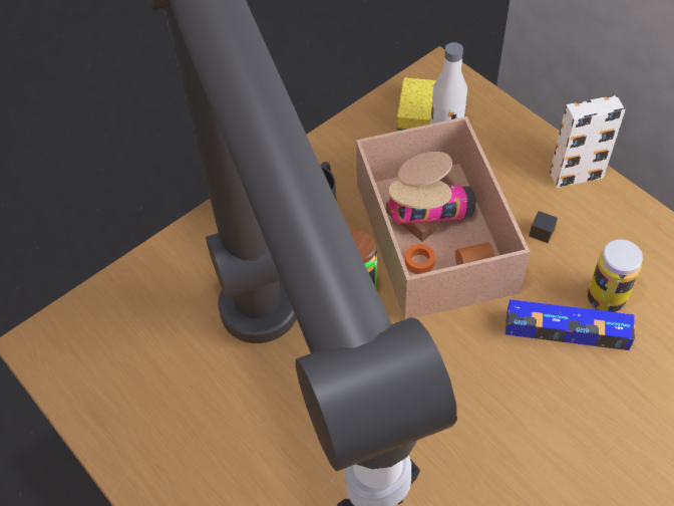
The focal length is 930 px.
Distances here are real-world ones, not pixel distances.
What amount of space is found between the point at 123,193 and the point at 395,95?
1054mm

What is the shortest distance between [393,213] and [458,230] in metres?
0.126

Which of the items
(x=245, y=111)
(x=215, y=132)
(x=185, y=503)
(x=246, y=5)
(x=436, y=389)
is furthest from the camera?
(x=185, y=503)

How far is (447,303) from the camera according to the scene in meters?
1.519

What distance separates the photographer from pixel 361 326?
0.786 m

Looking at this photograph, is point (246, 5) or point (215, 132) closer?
point (246, 5)

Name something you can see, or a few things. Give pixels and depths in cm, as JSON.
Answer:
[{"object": "coaster", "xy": [420, 195], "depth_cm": 154.6}, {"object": "sponge", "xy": [415, 103], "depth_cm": 175.5}, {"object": "bottle", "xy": [449, 87], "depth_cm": 160.7}]

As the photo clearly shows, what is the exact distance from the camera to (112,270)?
160.2 centimetres

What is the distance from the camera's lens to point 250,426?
56.19 inches

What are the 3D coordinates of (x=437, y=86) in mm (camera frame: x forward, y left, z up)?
(1623, -176, 289)

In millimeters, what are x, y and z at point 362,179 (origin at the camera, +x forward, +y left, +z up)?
(1625, -45, 129)

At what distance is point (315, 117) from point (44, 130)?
2.635 feet

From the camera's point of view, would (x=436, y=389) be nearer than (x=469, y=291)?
Yes

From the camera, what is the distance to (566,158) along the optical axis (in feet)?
5.295

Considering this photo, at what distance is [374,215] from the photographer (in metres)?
1.586

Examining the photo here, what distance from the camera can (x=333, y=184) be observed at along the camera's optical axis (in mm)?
1578

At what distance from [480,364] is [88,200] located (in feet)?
4.824

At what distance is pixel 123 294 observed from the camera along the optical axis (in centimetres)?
157.3
